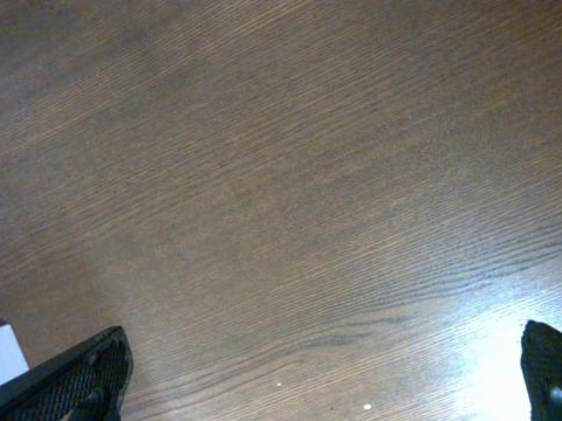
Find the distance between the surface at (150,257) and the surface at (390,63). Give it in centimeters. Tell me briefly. The estimated distance from the surface at (390,63) to the surface at (150,257) is 26.3 centimeters.
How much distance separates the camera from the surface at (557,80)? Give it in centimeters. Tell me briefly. Measured from the camera, the surface at (557,80) is 28.3 centimeters away.
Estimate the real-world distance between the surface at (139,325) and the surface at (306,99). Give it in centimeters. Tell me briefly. As the crow flies, the surface at (139,325) to the surface at (306,99) is 24.6 centimeters.
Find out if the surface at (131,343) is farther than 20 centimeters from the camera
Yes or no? no
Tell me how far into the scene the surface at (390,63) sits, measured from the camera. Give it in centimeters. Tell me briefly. The range from the camera to the surface at (390,63) is 30.2 centimeters.
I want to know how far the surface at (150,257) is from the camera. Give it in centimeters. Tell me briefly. From where the picture was taken, the surface at (150,257) is about 34.4 centimeters away.
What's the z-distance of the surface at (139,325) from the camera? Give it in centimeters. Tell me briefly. In this image, the depth of the surface at (139,325) is roughly 35.0 centimeters.
